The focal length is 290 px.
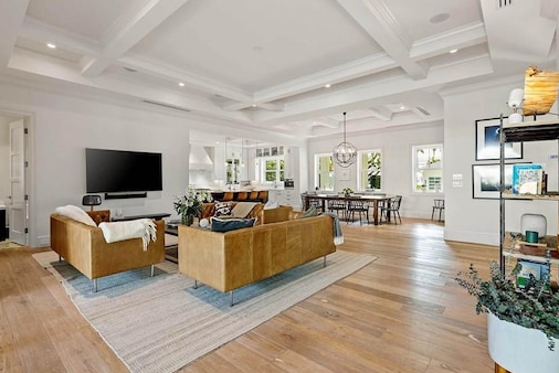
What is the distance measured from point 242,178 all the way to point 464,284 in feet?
37.0

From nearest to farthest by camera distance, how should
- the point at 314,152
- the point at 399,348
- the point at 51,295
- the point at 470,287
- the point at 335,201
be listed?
1. the point at 470,287
2. the point at 399,348
3. the point at 51,295
4. the point at 335,201
5. the point at 314,152

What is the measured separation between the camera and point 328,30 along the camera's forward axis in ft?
13.3

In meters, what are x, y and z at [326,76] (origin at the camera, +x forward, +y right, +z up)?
(5.60, 0.88, 2.10)

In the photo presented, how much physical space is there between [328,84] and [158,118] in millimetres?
4149

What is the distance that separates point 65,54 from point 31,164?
2075 millimetres

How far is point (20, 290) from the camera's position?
3138 millimetres

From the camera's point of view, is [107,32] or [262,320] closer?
[262,320]

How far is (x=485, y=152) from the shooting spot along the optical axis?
5.69 meters

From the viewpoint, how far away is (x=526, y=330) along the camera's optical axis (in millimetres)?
1579

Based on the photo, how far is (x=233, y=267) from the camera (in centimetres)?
280

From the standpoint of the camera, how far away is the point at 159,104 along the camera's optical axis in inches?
263

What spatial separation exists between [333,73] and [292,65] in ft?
2.62

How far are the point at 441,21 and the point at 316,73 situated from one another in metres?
2.30

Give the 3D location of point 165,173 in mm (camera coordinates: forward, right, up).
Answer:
(7141, -2876, 319)

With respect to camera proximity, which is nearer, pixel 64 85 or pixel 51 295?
pixel 51 295

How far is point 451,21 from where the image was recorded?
3.85 meters

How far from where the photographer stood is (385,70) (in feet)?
17.5

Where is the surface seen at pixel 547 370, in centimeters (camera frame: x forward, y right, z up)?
(154, 135, -93)

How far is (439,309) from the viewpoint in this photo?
113 inches

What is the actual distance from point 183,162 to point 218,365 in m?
6.22

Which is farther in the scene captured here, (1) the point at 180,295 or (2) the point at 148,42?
(2) the point at 148,42

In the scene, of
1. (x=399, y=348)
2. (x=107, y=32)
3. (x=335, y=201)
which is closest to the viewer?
(x=399, y=348)
